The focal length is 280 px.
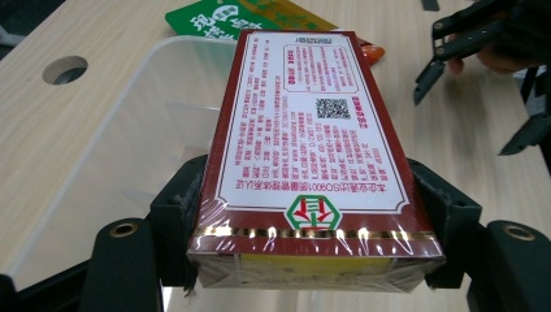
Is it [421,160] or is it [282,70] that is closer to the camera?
[282,70]

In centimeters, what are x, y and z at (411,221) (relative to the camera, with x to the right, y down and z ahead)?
(3.5, 1.7, 7.3)

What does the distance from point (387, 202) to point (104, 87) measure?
33.7cm

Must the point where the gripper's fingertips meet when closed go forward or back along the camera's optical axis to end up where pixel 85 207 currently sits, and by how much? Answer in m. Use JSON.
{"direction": "forward", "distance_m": 0.048}

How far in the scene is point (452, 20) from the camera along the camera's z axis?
23.5 cm

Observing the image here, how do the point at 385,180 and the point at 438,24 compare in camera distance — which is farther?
the point at 438,24

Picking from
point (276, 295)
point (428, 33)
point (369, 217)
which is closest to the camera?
point (369, 217)

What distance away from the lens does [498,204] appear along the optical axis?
244mm

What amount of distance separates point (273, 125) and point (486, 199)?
245mm

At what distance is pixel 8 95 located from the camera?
30.8cm

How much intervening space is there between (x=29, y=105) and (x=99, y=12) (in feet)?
0.572

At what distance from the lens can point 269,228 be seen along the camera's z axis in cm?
7.1

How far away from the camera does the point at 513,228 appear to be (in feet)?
0.210

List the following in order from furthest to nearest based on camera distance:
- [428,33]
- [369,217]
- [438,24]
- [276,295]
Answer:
1. [428,33]
2. [438,24]
3. [276,295]
4. [369,217]

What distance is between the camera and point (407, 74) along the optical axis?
327mm

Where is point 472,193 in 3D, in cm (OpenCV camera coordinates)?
(17.5, 3.3, 24.9)

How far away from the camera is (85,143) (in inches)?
10.77

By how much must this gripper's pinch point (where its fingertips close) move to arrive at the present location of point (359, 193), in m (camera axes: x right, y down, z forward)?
(0.014, 0.003, -0.036)

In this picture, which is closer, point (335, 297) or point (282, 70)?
point (282, 70)

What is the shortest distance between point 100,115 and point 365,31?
333mm

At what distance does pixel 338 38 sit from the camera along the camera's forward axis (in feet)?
0.512

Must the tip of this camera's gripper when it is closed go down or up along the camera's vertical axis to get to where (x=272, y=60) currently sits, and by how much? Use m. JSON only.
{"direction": "up", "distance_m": 0.053}

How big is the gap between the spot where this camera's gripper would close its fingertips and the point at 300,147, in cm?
2.7

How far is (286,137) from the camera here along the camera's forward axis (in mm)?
91

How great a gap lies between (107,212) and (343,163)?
164 millimetres

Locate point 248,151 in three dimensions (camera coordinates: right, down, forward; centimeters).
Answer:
(-0.8, -0.1, 8.7)

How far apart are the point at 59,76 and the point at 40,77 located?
0.093 ft
